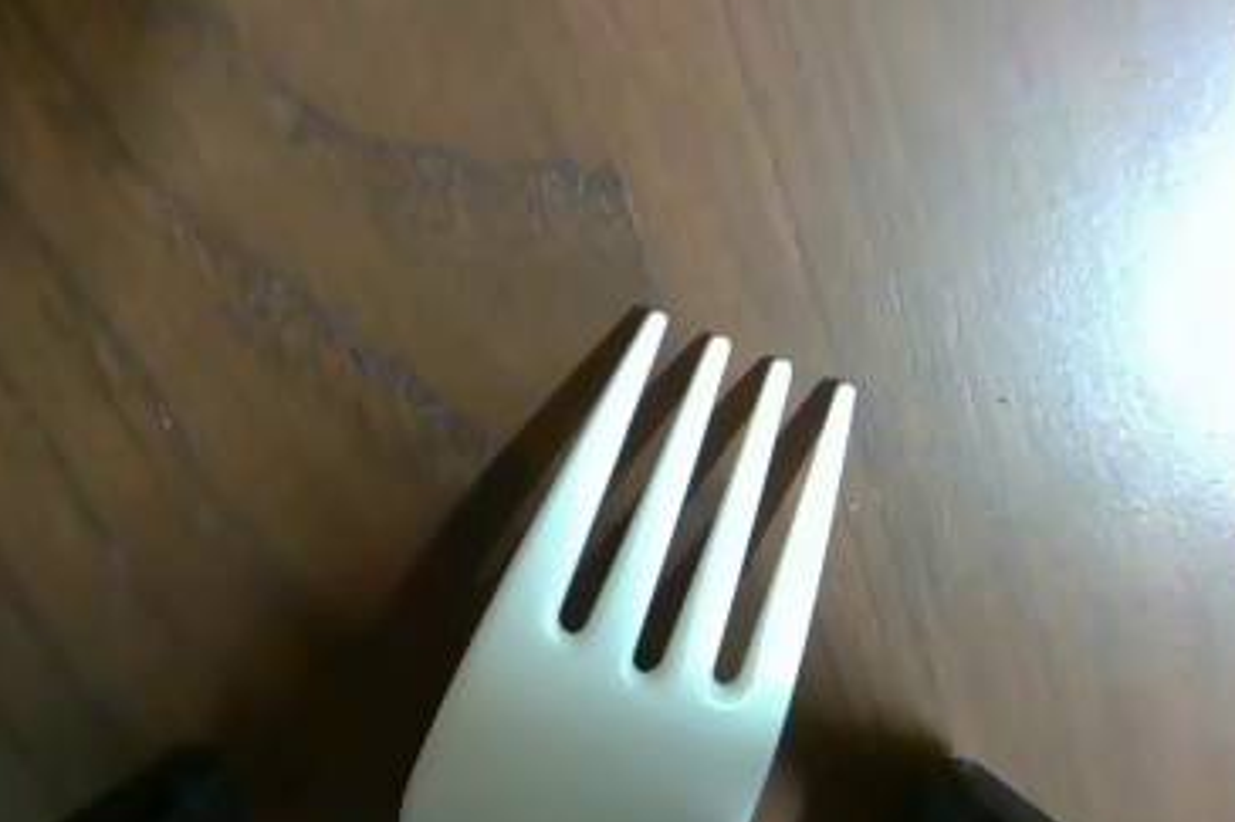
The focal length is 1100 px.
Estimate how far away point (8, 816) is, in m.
0.100
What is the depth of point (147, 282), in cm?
8.5
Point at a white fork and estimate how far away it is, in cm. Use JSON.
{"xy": [590, 776], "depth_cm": 8.6}
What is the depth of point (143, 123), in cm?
8.2
